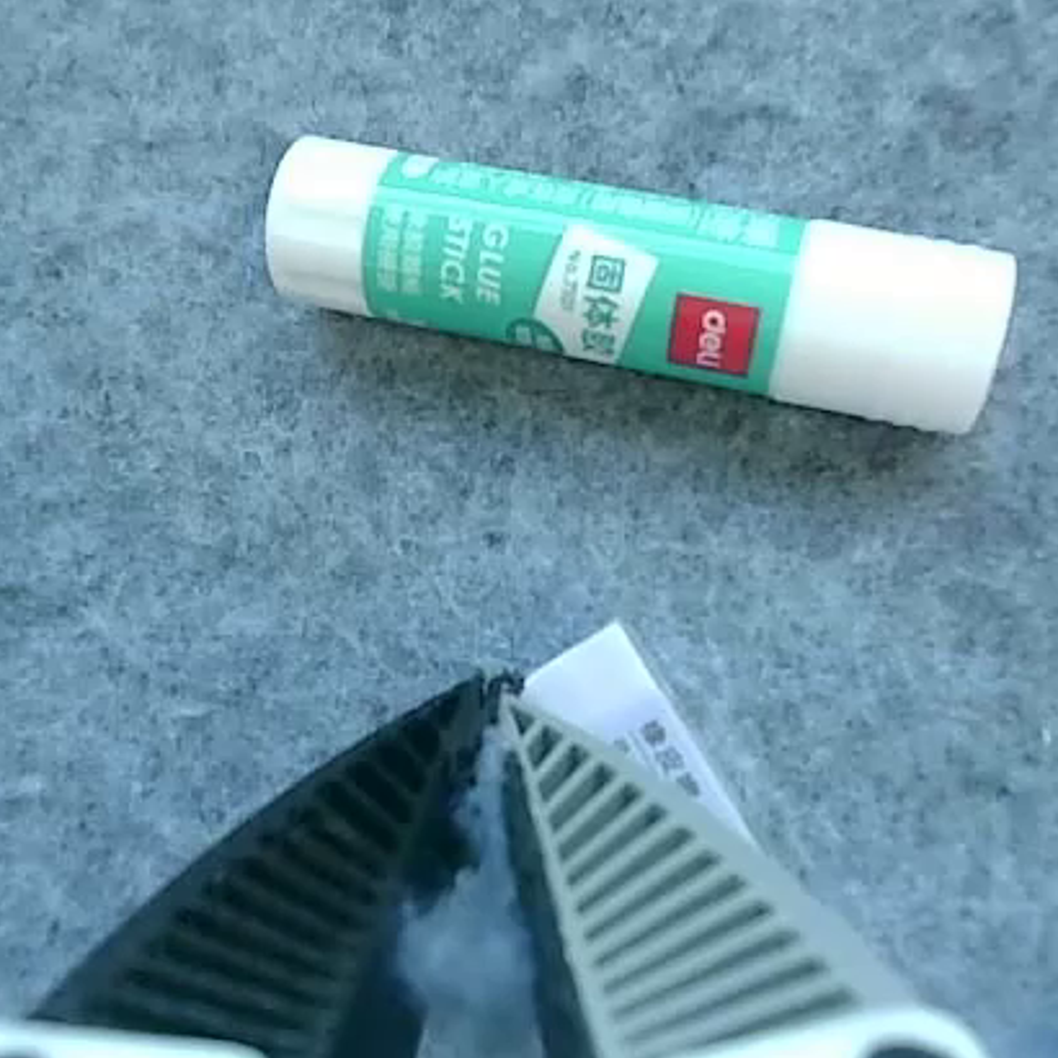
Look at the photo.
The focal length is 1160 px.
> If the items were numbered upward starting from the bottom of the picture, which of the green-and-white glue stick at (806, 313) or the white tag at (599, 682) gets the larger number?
The green-and-white glue stick.
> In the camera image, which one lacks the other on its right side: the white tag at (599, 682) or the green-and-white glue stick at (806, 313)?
The green-and-white glue stick.
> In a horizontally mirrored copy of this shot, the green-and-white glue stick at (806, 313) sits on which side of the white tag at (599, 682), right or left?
Left.
